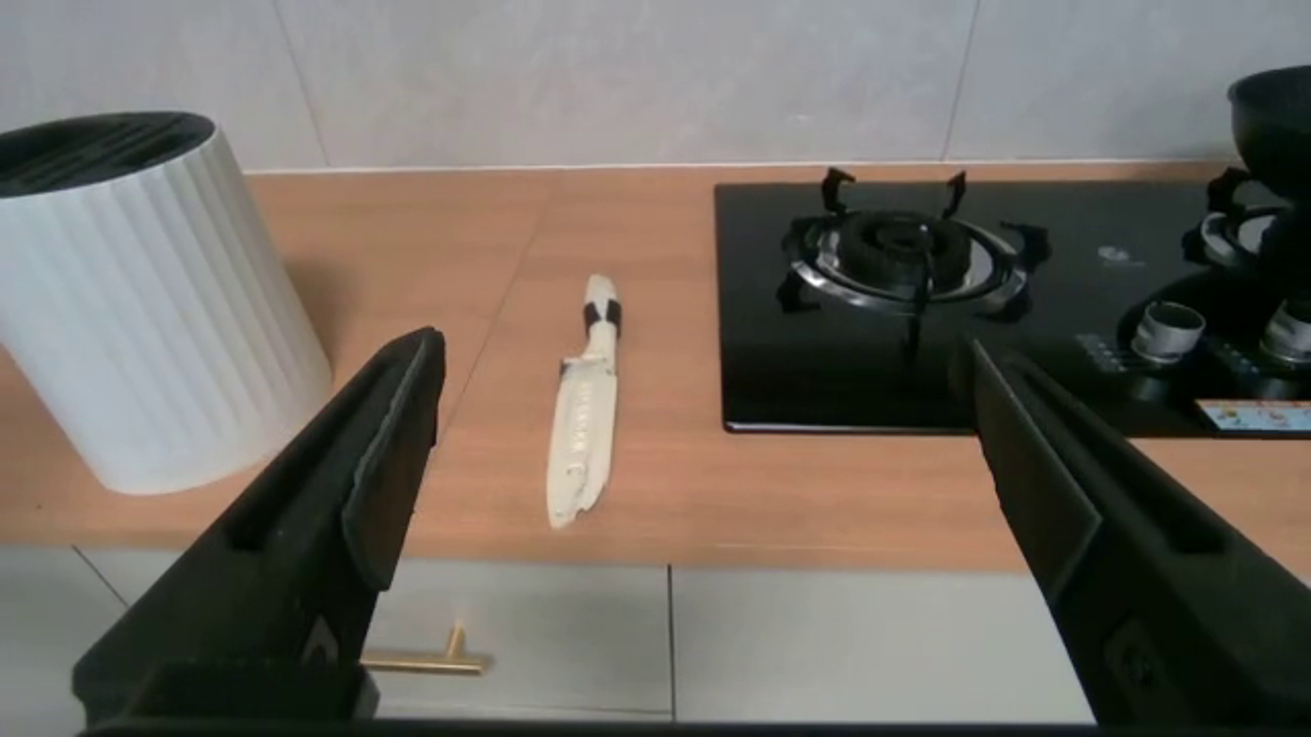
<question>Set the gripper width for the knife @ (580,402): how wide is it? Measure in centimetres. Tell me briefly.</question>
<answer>A gripper closing on the knife @ (580,402) needs an opening of about 3.8 cm.</answer>
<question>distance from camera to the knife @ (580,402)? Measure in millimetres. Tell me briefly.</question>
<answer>The z-distance from the camera to the knife @ (580,402) is 435 mm.</answer>
